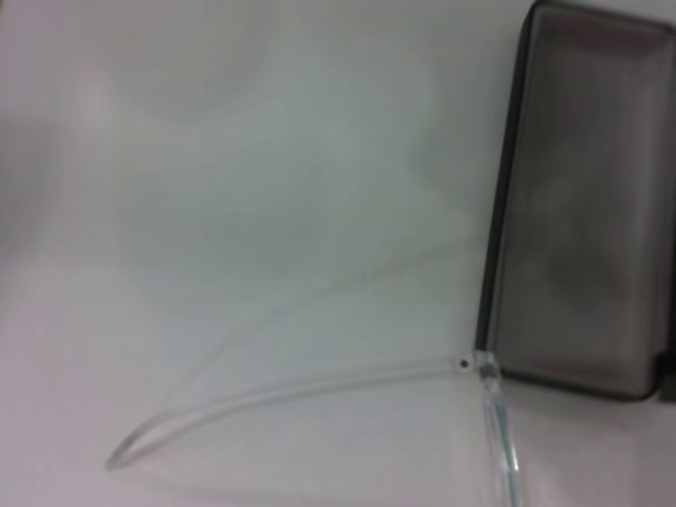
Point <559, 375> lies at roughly 10.9 in from the camera.
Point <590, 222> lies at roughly 11.5 in from the camera.
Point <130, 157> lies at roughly 11.9 in from the camera.
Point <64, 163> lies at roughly 11.7 in from the camera.
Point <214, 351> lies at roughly 11.1 in from the camera.
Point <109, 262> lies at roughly 11.4 in from the camera.
